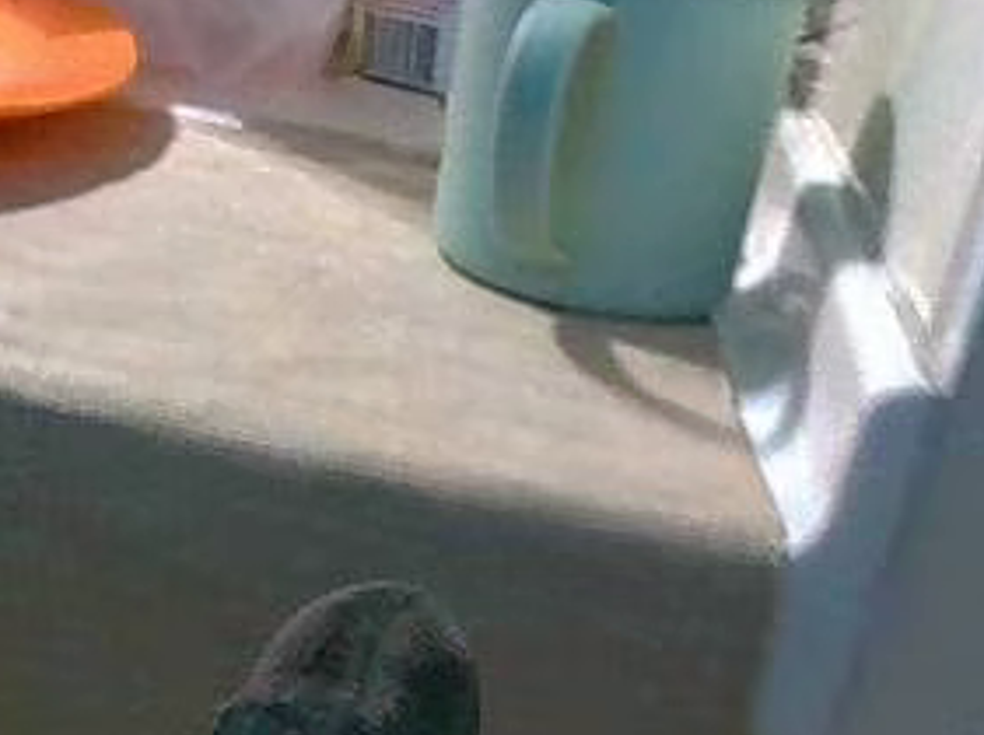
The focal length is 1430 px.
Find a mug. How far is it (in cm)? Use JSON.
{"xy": [590, 110], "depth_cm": 30.2}
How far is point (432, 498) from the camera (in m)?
0.232
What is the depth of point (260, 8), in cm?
44.8
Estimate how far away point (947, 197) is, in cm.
23.6
